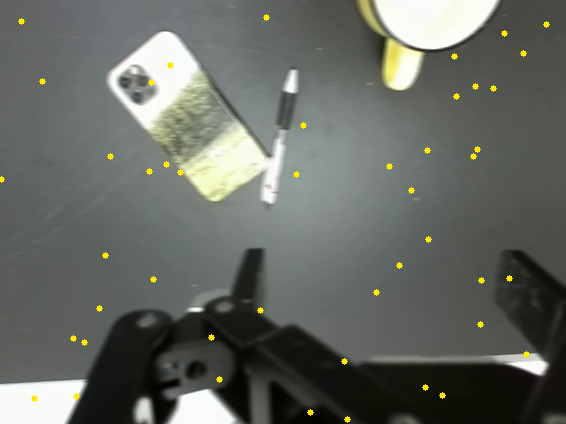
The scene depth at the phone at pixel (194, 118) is 39.9 cm.
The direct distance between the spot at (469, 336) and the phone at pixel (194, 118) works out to 41.5 cm.
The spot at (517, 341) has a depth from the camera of 53.3 cm.
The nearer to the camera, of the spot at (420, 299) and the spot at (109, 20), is the spot at (109, 20).
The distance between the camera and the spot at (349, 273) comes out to 48.4 cm.
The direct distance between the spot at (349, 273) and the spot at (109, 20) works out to 33.9 cm.
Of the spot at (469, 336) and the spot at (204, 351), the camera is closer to the spot at (204, 351).
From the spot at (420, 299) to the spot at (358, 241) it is 11.3 cm.
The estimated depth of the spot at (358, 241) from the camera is 46.6 cm.
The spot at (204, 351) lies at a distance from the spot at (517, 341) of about 54.1 cm.
